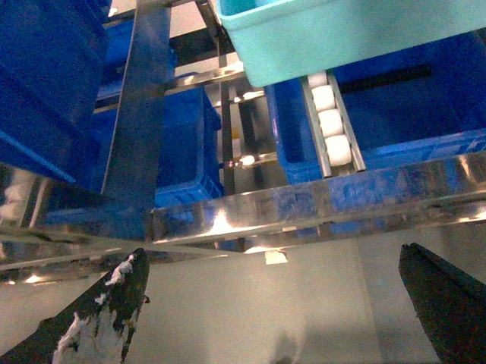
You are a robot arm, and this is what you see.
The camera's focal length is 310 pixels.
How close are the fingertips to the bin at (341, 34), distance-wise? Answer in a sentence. The bin at (341, 34) is located 26.7 centimetres from the end effector's fingertips.
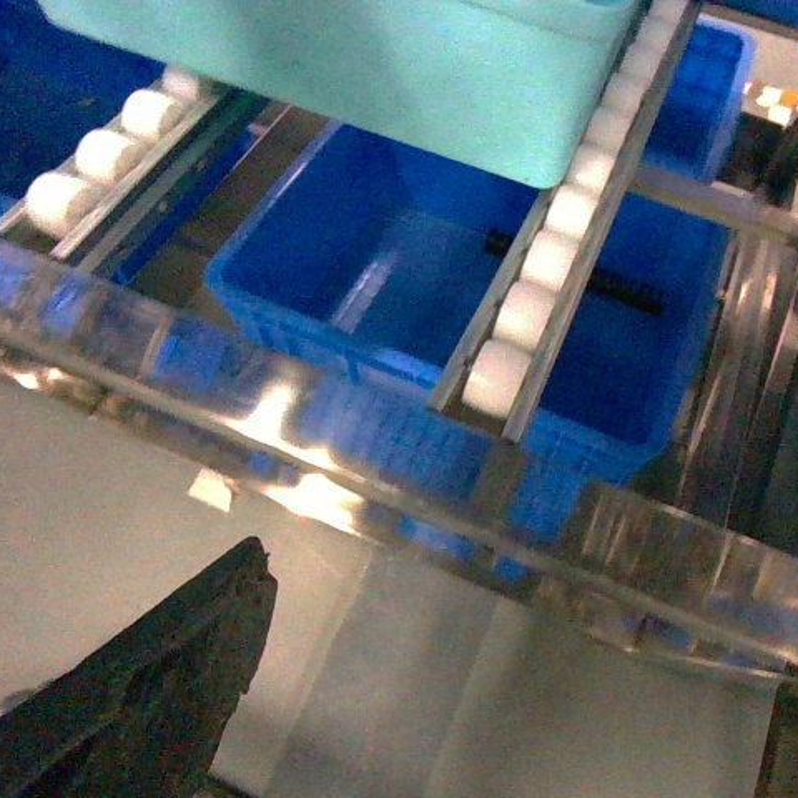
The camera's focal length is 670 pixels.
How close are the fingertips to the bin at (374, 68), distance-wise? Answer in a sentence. The bin at (374, 68) is located 28.9 centimetres from the end effector's fingertips.
